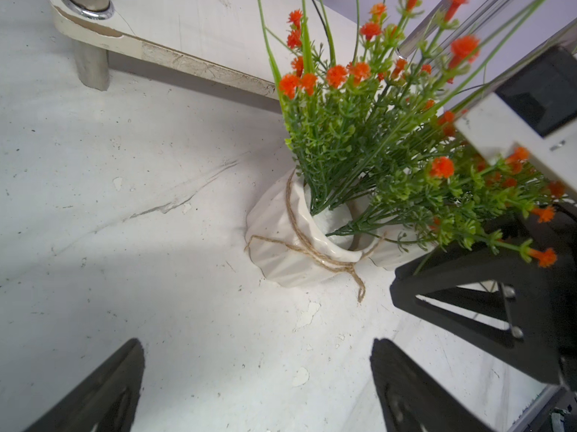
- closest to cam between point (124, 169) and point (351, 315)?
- Point (124, 169)
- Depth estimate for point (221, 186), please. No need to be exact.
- 24 cm
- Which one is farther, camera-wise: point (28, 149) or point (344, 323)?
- Point (344, 323)
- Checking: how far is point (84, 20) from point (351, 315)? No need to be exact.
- 31 cm
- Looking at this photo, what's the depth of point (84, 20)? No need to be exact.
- 15 cm
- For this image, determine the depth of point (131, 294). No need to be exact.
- 16 cm
